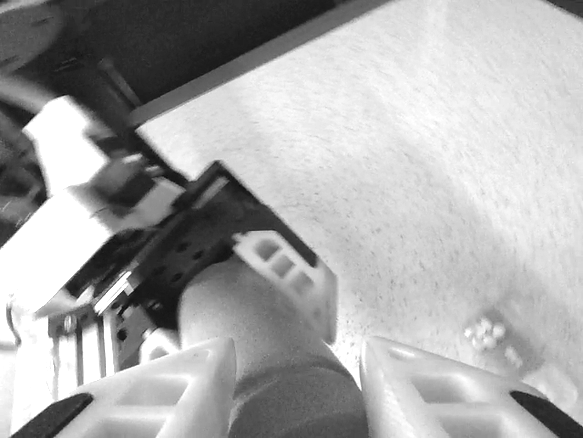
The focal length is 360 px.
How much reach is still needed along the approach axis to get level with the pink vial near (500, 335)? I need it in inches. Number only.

6.7

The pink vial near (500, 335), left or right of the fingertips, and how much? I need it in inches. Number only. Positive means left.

-7.1

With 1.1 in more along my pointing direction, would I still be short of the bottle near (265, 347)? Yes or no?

No

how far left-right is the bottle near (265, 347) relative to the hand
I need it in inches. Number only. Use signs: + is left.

0.4

